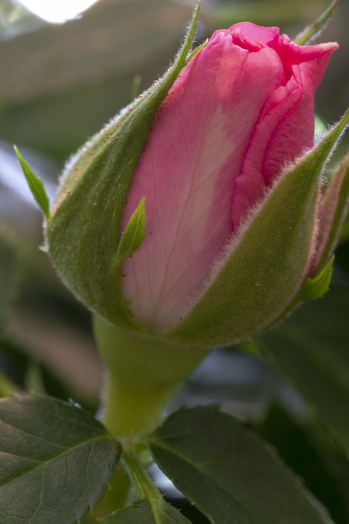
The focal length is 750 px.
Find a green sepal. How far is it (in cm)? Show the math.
Position in the image: (104, 201)
Opposite edges: (75, 295), (199, 2)
Size in pixels = √((199 - 75)² + (295 - 2)²) = 318 px
True size ≈ 2.4 cm
Depth = focal length × true size / size in pixels = 750 × 2.4 / 318 = 5.7 cm
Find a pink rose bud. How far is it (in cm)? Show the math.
Position in the image: (216, 159)
Opposite edges: (137, 318), (277, 29)
Size in pixels = √((277 - 137)² + (318 - 29)²) = 321 px
True size ≈ 2.3 cm
Depth = focal length × true size / size in pixels = 750 × 2.3 / 321 = 5.4 cm
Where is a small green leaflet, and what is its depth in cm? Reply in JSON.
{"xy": [35, 185], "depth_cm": 6.1}
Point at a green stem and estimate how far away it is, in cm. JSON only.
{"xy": [139, 377], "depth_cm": 6.8}
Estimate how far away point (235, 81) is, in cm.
5.3
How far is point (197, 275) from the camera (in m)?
0.056
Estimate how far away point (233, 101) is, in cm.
5.3
